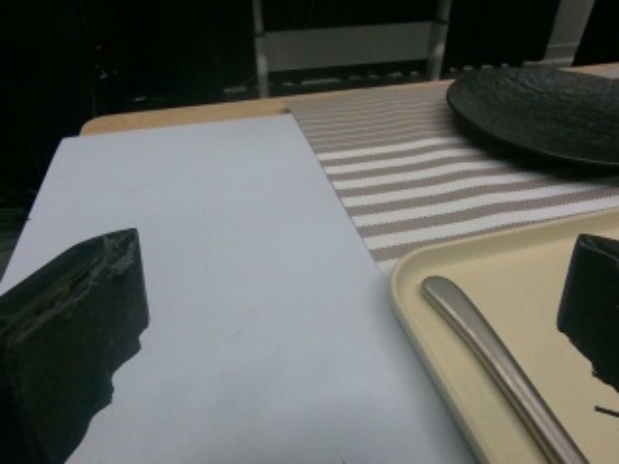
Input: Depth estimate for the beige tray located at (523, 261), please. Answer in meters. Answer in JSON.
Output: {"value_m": 0.237}
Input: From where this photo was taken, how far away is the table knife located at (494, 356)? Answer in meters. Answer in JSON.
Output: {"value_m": 0.183}
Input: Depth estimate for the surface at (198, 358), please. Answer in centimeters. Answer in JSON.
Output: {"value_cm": 19.4}
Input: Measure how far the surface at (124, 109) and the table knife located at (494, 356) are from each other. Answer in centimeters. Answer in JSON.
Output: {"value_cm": 185.8}
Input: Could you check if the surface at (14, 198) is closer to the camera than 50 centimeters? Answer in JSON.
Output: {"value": false}
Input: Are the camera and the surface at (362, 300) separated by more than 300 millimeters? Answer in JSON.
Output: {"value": false}
